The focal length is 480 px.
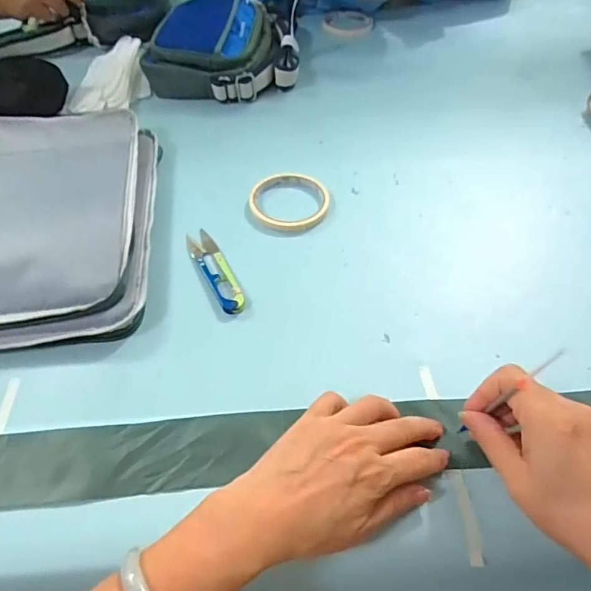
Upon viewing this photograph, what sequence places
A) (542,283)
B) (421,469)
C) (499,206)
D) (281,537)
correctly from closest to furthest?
1. (281,537)
2. (421,469)
3. (542,283)
4. (499,206)

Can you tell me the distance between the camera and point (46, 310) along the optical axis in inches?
16.35

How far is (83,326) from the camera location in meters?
0.42

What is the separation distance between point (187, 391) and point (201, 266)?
0.13 metres

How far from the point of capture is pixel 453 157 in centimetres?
60.9

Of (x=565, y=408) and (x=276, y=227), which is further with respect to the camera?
(x=276, y=227)

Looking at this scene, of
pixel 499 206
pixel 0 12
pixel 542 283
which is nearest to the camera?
pixel 542 283

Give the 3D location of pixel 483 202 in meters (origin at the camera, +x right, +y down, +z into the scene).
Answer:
(0.216, -0.107, 0.556)

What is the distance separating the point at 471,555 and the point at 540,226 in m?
0.35

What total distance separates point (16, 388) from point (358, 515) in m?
0.30

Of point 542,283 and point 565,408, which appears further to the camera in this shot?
point 542,283

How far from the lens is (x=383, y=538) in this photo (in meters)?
0.33

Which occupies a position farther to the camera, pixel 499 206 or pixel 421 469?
pixel 499 206

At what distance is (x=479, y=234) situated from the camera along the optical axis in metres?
0.52

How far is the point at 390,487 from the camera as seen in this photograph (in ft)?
1.03

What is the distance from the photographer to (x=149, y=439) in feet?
1.24

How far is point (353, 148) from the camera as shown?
614 millimetres

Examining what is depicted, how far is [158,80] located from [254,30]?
16.2 centimetres

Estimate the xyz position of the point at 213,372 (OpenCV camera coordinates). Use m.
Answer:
(-0.072, 0.067, 0.424)

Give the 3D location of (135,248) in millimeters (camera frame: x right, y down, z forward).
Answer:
(-155, -46, 470)

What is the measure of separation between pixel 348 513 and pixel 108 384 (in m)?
0.23

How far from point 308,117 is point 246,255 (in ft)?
0.88

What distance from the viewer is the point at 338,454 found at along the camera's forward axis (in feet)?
1.02
